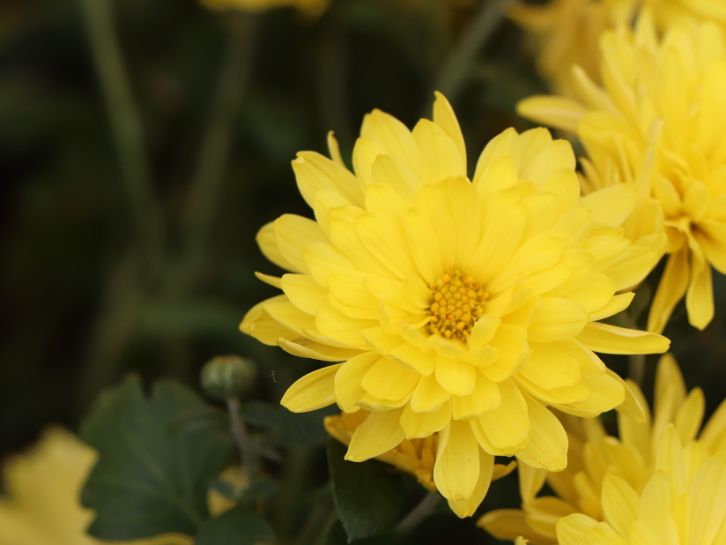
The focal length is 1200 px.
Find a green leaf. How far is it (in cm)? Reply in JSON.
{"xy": [150, 462], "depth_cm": 20.5}
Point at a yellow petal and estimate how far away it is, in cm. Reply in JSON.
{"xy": [621, 339], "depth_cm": 16.5}
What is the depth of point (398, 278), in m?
0.17
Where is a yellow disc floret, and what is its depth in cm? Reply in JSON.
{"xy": [455, 304], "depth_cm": 17.5}
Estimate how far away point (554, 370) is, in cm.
16.0
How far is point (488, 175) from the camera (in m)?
0.17
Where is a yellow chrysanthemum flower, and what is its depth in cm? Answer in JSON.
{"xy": [454, 294], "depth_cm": 17.5}
